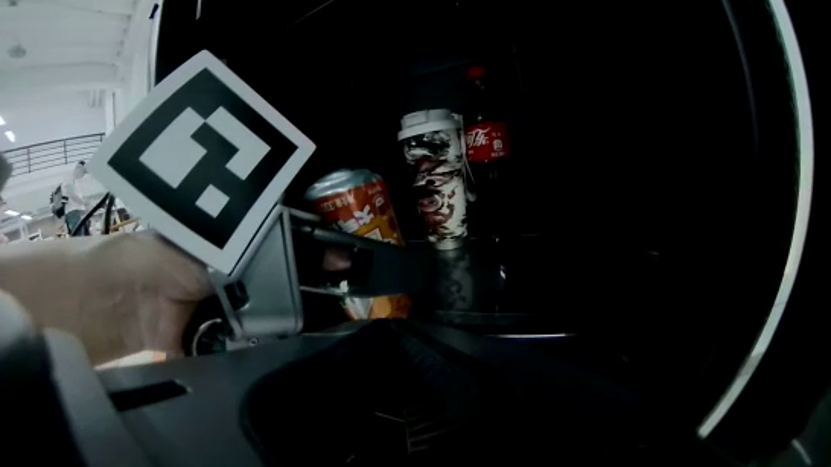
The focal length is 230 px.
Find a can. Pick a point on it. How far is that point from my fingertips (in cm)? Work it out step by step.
Where the fingertips would meet: at (383, 320), depth ≈ 10.7 cm
Can: at (429, 136), depth ≈ 27.4 cm
Ahead = object depth - fingertip depth = 27.4 - 10.7 = 16.7 cm
Right of the fingertips ≈ 4.7 cm
Down from the fingertips ≈ -14.8 cm
Distance = √(ahead² + right² + down²) = √(16.7² + 4.7² + (-14.8)²) = 22.8 cm
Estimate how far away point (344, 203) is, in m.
0.137
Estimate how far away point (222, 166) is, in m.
0.068
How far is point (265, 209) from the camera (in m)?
0.078
